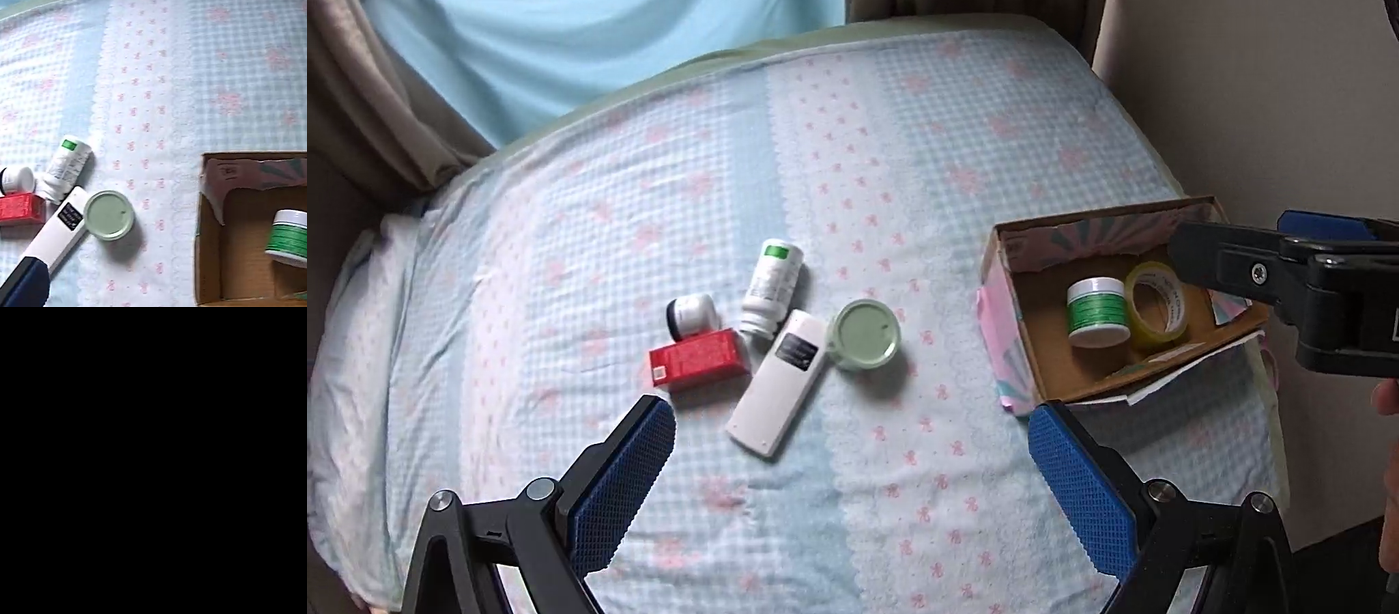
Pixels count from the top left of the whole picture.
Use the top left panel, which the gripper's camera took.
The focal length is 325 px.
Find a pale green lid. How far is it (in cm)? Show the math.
Position in the image: (110, 215)
Edge pixels: (86, 229), (130, 203)
Size in the image = √((130 − 86)² + (229 − 203)²) = 51 px
Physical size ≈ 7.0 cm
Depth = focal length × physical size / size in the image = 325 × 7.0 / 51 = 44.6 cm
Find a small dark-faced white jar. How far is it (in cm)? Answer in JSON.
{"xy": [17, 179], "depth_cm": 47.3}
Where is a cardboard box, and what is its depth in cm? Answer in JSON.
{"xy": [210, 231], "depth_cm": 37.7}
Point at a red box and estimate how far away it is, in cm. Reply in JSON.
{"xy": [15, 209], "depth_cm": 46.0}
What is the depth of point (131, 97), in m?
0.536
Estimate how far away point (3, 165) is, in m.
0.540
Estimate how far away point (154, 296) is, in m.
0.417
